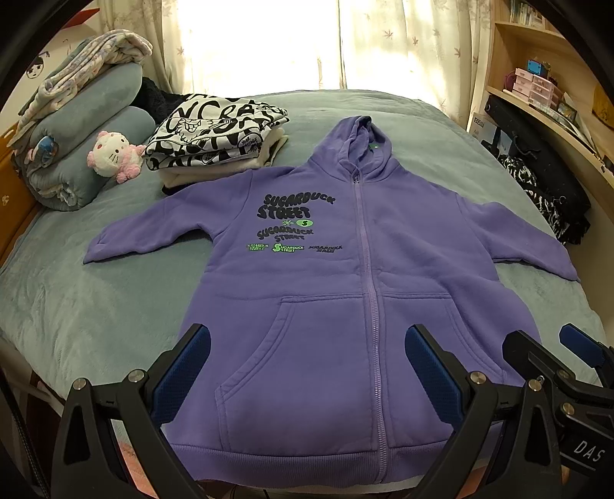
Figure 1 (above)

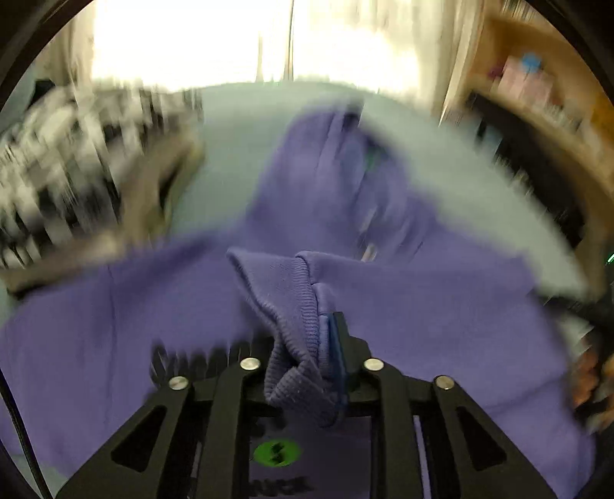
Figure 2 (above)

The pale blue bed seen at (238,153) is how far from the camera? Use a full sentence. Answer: The depth at the pale blue bed seen at (238,153) is 30.3 centimetres.
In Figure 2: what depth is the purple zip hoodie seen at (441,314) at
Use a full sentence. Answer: Looking through the camera, the purple zip hoodie seen at (441,314) is about 17.4 centimetres away.
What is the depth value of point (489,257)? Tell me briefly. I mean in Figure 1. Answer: The camera is separated from point (489,257) by 32.4 centimetres.
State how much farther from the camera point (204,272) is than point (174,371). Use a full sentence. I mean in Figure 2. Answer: Taking point (174,371) as the reference, point (204,272) is farther away by 4.8 centimetres.
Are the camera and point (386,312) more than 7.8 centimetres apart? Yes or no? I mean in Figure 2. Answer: Yes
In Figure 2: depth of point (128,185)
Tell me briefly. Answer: Looking through the camera, point (128,185) is about 15.0 centimetres away.
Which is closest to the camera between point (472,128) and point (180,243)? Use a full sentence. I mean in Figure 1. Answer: Between point (472,128) and point (180,243), the lens is nearest to point (180,243).
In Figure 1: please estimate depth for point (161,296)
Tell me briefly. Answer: Measured from the camera, point (161,296) is 31.0 centimetres away.
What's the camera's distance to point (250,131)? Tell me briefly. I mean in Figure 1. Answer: Point (250,131) has a depth from the camera of 40.8 centimetres.
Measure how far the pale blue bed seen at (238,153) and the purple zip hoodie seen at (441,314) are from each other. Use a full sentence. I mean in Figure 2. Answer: The purple zip hoodie seen at (441,314) lies at a distance from the pale blue bed seen at (238,153) of about 31.8 centimetres.
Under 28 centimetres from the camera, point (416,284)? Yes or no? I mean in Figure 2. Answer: Yes
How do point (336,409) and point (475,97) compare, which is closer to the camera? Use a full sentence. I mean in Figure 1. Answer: Between point (336,409) and point (475,97), the one more in the foreground is point (336,409).
